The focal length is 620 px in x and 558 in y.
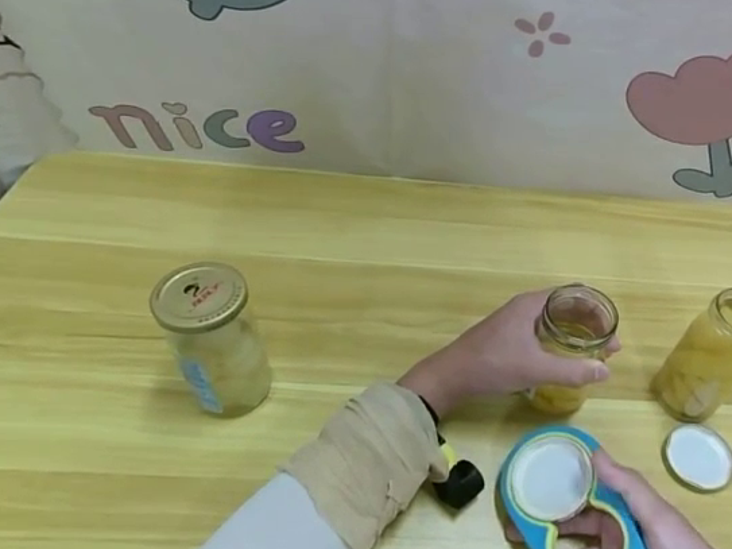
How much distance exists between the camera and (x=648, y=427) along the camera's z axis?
49.6 centimetres

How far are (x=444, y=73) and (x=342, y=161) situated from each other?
17.9cm

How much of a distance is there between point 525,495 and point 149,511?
25.0 centimetres

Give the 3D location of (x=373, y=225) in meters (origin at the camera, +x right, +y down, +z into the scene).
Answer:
(0.008, -0.056, 0.653)

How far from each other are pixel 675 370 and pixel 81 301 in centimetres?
48.4

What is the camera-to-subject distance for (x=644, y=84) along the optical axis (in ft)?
1.72

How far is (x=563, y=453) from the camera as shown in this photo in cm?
44.3

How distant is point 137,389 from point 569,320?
1.079 feet

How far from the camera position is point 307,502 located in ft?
1.33

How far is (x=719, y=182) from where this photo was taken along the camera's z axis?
2.086 feet

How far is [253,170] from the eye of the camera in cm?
71.1

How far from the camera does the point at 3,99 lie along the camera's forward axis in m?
0.64

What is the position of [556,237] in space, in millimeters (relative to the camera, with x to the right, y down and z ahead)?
(197, -41, 631)

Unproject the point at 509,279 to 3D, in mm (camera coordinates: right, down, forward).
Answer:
(138, 7, 600)

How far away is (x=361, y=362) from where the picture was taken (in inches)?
21.48

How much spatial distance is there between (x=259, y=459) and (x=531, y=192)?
1.299 ft

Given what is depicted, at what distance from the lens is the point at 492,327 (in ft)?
1.53

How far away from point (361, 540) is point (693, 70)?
489 millimetres
